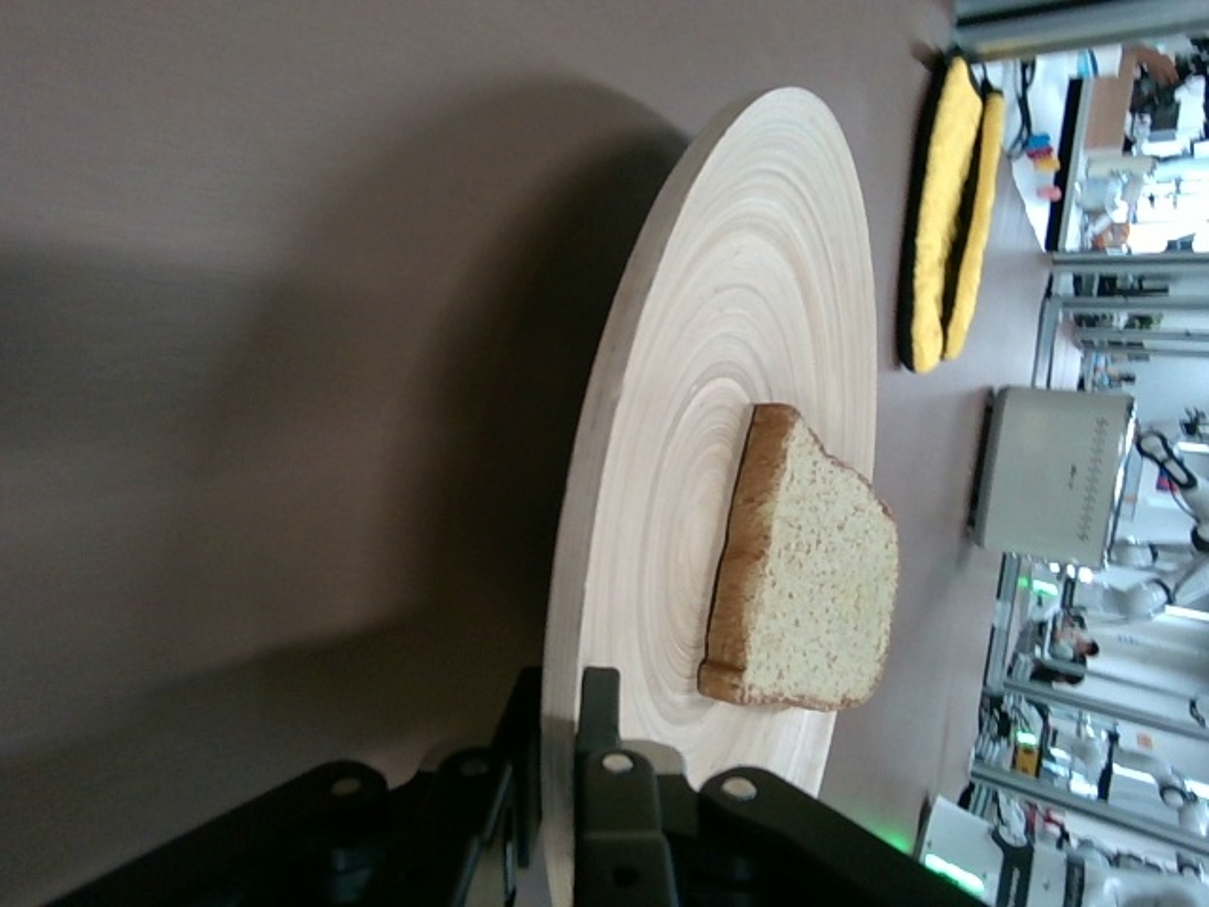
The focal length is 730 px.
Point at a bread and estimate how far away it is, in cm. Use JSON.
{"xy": [807, 571], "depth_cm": 29.9}
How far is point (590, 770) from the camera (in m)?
0.118
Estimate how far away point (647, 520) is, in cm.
21.4
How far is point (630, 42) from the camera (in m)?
0.233
